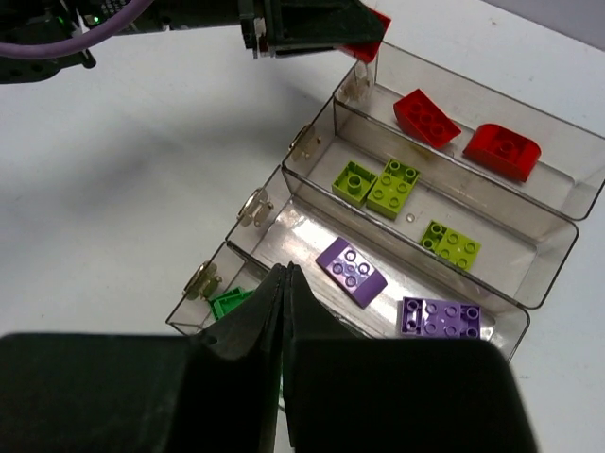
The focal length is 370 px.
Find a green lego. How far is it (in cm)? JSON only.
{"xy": [354, 183], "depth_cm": 36.2}
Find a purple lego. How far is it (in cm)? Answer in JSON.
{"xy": [343, 263], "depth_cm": 33.0}
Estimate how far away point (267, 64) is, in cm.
43.0
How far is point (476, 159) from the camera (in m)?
0.358
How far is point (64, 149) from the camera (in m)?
0.429
